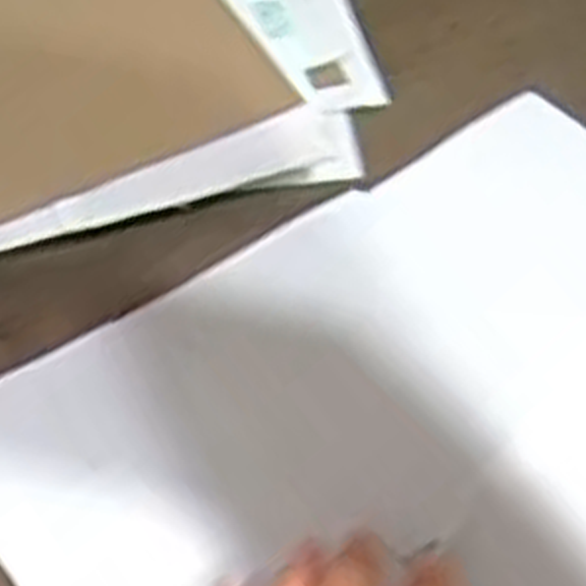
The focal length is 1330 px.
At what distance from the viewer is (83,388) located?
0.501 meters

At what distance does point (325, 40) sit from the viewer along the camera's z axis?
2.026 feet

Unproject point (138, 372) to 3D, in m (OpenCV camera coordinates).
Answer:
(-0.059, 0.030, 0.506)

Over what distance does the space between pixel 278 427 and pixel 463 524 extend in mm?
76

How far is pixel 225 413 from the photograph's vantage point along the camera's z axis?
1.646 feet

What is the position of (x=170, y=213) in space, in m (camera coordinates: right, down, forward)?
(-0.052, -0.033, 0.556)

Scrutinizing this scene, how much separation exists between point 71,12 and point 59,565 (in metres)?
0.271

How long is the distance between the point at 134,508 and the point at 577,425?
171 mm

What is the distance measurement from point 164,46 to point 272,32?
0.050 m

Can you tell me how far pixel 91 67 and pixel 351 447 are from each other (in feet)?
0.701

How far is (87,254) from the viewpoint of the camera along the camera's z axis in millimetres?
539

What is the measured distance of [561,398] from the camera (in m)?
0.518

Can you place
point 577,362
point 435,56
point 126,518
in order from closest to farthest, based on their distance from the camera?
point 126,518 < point 577,362 < point 435,56

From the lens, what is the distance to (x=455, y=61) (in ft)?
2.130

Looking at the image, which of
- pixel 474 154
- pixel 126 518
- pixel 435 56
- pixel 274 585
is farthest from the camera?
pixel 435 56

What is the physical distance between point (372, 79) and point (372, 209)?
77mm

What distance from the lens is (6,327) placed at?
1.712ft

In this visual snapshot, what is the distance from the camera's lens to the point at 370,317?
530mm

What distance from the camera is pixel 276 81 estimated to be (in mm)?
588

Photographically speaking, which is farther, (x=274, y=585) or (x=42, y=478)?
(x=42, y=478)

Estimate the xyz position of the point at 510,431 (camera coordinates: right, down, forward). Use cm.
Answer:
(8.2, 5.3, 51.1)

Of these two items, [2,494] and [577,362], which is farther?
[577,362]

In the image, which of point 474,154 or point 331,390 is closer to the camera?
point 331,390
